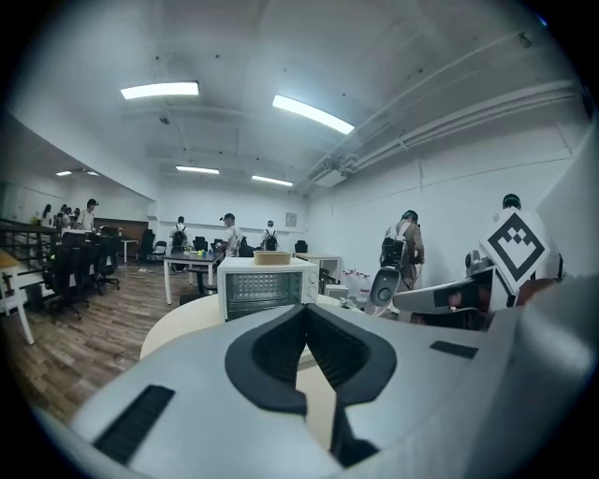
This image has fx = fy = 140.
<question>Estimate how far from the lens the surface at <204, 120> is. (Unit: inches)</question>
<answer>about 76.3 in</answer>
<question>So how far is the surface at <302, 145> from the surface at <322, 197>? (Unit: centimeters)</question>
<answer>about 197.0 cm</answer>
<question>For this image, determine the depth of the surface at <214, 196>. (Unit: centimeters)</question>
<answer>about 407.0 cm</answer>
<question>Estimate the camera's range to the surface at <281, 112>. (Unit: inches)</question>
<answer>about 83.0 in</answer>
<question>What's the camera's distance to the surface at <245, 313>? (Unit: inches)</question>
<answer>about 21.8 in</answer>
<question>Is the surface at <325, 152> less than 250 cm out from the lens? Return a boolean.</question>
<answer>false</answer>
